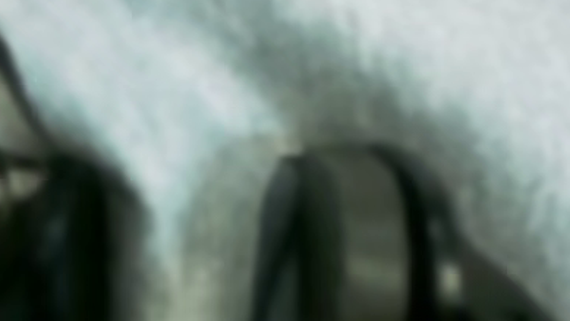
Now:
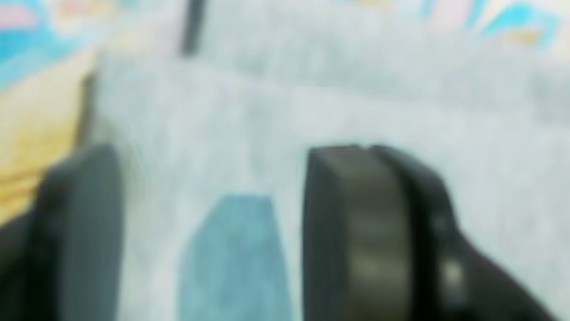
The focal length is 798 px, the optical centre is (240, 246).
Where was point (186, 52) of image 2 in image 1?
out of view
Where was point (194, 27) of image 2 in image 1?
out of view
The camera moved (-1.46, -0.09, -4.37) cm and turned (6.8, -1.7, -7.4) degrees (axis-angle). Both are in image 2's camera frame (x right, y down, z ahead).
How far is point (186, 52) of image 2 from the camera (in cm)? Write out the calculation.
In image 1: out of view, so can't triangulate
Estimated depth: about 16.5 cm
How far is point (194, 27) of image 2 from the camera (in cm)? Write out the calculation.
In image 1: out of view, so can't triangulate
Estimated depth: about 16.5 cm
